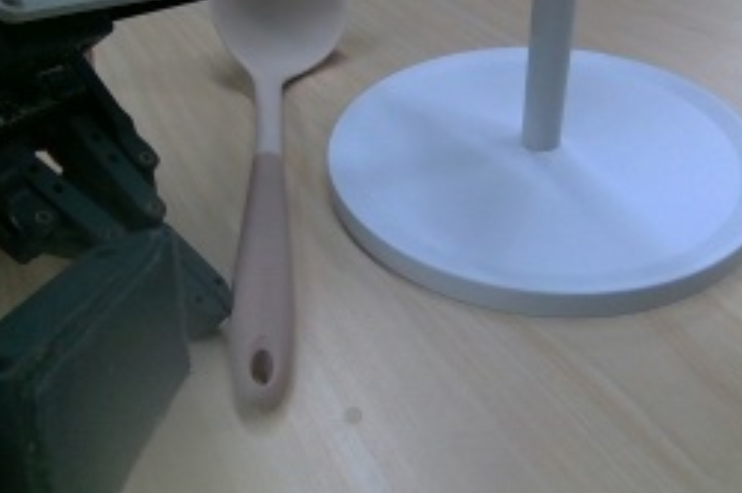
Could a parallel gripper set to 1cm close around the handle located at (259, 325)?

no

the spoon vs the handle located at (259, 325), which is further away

the spoon

